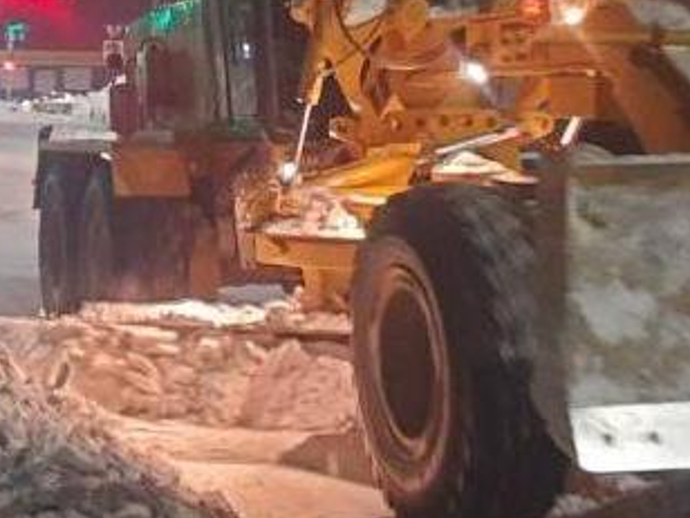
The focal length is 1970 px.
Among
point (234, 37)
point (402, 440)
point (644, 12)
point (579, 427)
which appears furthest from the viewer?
point (234, 37)

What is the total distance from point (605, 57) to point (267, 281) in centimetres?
341

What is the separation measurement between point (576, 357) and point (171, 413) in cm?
399

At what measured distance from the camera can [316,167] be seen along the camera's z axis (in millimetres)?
10377

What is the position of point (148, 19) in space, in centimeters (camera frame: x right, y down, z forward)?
(-132, -163, 1344)

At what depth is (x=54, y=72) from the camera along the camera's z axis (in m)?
63.1

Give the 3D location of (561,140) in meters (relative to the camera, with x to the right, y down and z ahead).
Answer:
(1.02, -0.56, 9.26)

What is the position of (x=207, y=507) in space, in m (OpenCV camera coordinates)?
(-0.48, 0.88, 7.15)

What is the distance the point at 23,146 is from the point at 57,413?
1176 inches

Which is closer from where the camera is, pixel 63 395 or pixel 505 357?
pixel 505 357

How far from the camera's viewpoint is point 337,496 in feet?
25.7

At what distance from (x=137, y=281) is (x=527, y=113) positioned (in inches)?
136

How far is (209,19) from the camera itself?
11.7 m

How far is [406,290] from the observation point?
7.20 metres

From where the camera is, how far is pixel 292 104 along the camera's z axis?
10670 mm

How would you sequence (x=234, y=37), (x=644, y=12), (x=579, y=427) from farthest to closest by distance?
(x=234, y=37) → (x=644, y=12) → (x=579, y=427)

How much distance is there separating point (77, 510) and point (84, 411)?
8.38ft

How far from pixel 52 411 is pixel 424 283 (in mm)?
2158

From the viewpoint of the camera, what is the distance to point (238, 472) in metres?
8.29

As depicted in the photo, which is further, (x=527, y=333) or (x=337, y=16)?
(x=337, y=16)

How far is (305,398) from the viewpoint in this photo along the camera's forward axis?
30.7 feet

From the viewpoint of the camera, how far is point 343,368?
946 cm

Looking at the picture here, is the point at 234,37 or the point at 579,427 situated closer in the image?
the point at 579,427
